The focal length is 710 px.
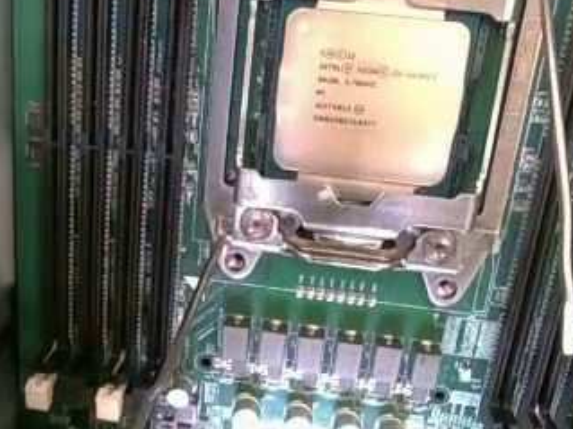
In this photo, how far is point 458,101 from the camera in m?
0.171

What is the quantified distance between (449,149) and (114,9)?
9.0cm

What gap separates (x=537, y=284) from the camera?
0.186m

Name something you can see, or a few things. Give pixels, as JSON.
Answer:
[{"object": "thin wire lever", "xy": [564, 218]}]

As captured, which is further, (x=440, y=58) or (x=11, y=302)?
(x=11, y=302)

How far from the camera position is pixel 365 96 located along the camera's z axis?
172 mm

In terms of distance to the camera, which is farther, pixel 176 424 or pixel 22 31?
pixel 176 424

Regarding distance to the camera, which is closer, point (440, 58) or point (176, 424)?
point (440, 58)

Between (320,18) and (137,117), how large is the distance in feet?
0.170

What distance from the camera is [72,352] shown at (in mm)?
200

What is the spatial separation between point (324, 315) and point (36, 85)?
0.324 feet

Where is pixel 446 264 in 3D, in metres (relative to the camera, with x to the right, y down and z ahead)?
(0.041, 0.013, 0.185)

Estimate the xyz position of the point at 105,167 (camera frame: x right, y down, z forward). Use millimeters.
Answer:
(-49, -12, 187)

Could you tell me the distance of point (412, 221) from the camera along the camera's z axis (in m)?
0.180

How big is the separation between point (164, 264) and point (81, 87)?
52mm

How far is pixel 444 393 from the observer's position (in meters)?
0.200

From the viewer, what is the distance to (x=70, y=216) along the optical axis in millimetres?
192

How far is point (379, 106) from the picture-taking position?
0.172 meters
